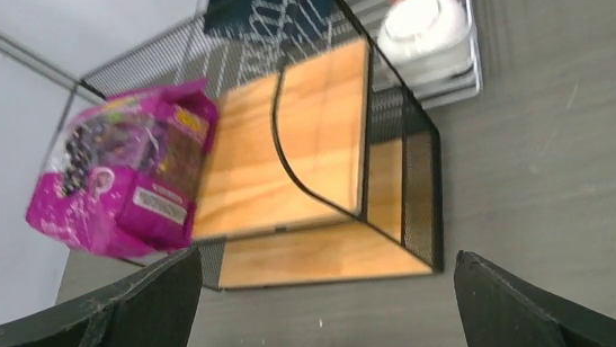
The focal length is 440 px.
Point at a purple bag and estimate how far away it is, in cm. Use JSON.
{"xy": [114, 194], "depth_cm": 33.6}
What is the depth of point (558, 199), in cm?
39.2
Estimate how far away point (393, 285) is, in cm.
44.7
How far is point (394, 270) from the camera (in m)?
0.438
